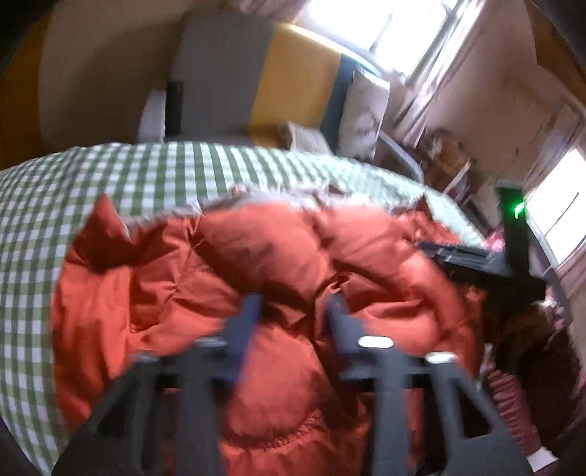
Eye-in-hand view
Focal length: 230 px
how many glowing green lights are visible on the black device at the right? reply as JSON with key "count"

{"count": 1}

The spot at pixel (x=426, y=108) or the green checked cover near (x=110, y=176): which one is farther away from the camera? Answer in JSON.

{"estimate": "spot at pixel (x=426, y=108)"}

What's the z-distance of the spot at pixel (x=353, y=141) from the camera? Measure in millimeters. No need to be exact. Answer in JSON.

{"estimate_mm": 1055}

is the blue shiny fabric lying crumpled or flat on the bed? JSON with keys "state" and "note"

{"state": "crumpled", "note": "the shiny fabric is red, not blue"}

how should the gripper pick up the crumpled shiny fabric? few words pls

pinch a raised fold gently

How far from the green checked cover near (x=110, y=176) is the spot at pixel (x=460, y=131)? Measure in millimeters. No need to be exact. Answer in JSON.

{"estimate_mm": 3201}

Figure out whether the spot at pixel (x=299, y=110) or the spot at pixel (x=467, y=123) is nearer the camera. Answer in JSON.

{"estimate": "spot at pixel (x=299, y=110)"}

